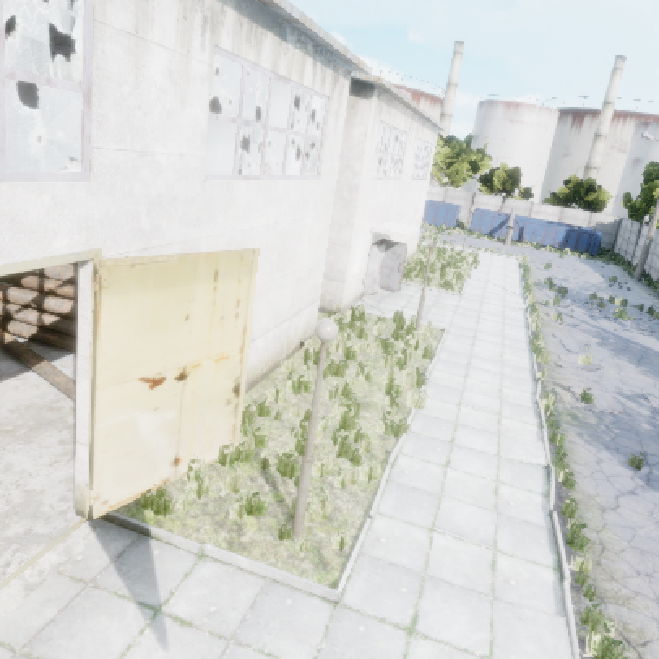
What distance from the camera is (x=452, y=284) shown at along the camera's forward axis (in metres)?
24.6

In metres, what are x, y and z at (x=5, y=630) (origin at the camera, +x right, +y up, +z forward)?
(-3.61, -3.34, 6.37)

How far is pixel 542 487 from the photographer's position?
10239 mm

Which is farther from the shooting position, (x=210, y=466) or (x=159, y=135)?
(x=210, y=466)

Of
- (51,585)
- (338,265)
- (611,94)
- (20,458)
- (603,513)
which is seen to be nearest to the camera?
(51,585)

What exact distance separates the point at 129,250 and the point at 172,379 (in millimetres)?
2085

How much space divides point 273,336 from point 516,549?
23.8 feet

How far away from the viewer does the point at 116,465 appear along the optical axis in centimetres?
793

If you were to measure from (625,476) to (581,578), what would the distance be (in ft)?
13.3

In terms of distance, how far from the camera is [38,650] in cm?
620

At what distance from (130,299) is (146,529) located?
3.35 m

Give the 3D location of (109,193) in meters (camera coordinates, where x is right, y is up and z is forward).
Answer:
(-2.76, 1.74, 6.66)

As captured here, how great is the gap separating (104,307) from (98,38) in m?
3.21

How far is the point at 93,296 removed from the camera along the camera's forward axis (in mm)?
6838

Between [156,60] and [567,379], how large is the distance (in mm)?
14323

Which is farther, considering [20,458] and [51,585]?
[20,458]

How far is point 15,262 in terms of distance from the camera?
5675mm

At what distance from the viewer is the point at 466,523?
8.92 metres

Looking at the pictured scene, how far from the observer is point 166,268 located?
745cm

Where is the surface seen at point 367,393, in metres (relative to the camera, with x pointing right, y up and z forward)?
(1.00, -1.56, 13.20)

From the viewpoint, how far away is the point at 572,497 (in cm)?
966

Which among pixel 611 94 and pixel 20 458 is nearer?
pixel 20 458

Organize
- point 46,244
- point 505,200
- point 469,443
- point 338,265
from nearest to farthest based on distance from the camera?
point 46,244 < point 469,443 < point 338,265 < point 505,200
